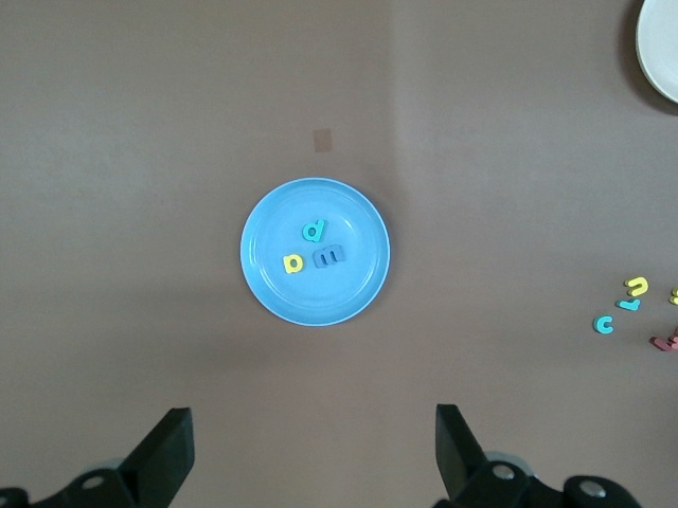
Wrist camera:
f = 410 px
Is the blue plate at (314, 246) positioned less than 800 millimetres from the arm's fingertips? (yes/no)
Yes
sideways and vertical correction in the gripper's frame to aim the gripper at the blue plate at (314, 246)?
29 millimetres to the left, 44 millimetres up
